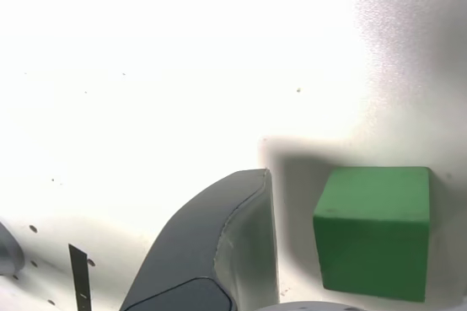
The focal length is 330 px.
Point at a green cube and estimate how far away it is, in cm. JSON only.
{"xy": [372, 212], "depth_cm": 11.9}
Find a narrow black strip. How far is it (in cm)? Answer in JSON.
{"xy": [79, 265], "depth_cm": 30.7}
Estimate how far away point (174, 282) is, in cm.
7.5
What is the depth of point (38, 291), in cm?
38.4
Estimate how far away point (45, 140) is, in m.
0.223
